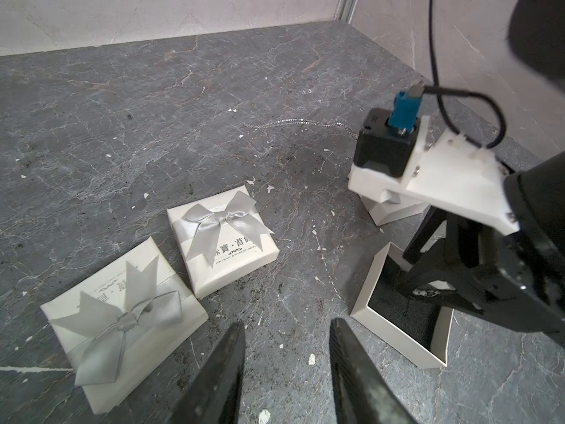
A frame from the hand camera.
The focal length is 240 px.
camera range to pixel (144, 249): 8 inches
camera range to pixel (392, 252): 10 inches
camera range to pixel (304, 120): 15 inches
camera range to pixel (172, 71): 15 inches
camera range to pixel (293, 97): 16 inches
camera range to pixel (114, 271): 7 inches
